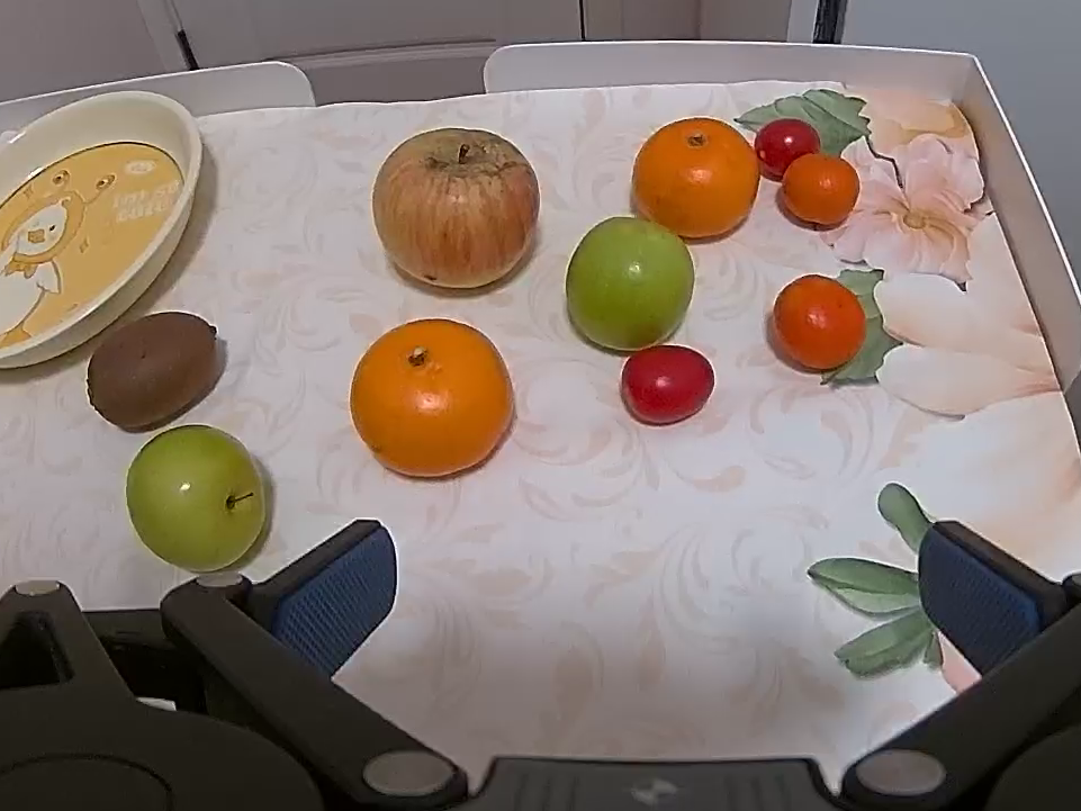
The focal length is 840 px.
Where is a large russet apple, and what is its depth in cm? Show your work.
Pixel: (456, 200)
Opposite edges: (372, 208), (538, 208)
Span in the image = 538 - 372 = 166 px
Actual span ≈ 7.2 cm
Distance = focal length * actual span / span in the image = 840 * 7.2 / 166 = 36.4 cm
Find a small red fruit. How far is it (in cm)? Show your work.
Pixel: (668, 384)
Opposite edges: (621, 385), (713, 385)
Span in the image = 713 - 621 = 92 px
Actual span ≈ 3.6 cm
Distance = focal length * actual span / span in the image = 840 * 3.6 / 92 = 32.9 cm
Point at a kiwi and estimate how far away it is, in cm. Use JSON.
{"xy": [155, 368], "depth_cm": 31.8}
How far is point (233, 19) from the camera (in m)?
1.345
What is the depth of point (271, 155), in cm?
43.8
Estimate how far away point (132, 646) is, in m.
0.077
